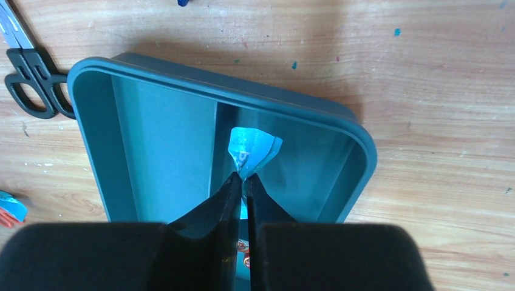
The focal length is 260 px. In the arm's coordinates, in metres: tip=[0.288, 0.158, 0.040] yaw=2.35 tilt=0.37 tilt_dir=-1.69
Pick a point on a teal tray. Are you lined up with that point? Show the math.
Teal tray: at (160, 108)
Spot straight below the gripper: (253, 156)
Error right in the image ≈ -0.057 m
Error up in the image ≈ 0.029 m
Image right, in the arm's axes = (cos(yaw), sin(yaw)) = (cos(2.35), sin(2.35)) = (-0.703, 0.711)
Image up, in the arm's axes = (-sin(yaw), cos(yaw)) = (-0.711, -0.703)
Move = error right · image right + error up · image up = -0.057 · (-0.703, 0.711) + 0.029 · (-0.711, -0.703) = (0.019, -0.061) m
Goal = tip + move = (0.288, 0.158) + (0.019, -0.061) = (0.307, 0.097) m
Length of the move = √(0.019² + (-0.061)²) = 0.064 m
Lined up (within 0.02 m)? 0.064 ≥ 0.02, so no
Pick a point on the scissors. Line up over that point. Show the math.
Scissors: at (38, 74)
Spot straight below the gripper: (253, 156)
Error right in the image ≈ -0.134 m
Error up in the image ≈ 0.047 m
Image right, in the arm's axes = (cos(yaw), sin(yaw)) = (cos(2.35), sin(2.35)) = (-0.703, 0.711)
Image up, in the arm's axes = (-sin(yaw), cos(yaw)) = (-0.711, -0.703)
Move = error right · image right + error up · image up = -0.134 · (-0.703, 0.711) + 0.047 · (-0.711, -0.703) = (0.061, -0.128) m
Goal = tip + move = (0.288, 0.158) + (0.061, -0.128) = (0.349, 0.030) m
Length of the move = √(0.061² + (-0.128)²) = 0.142 m
Already lined up (within 0.02 m)? 0.142 ≥ 0.02, so no
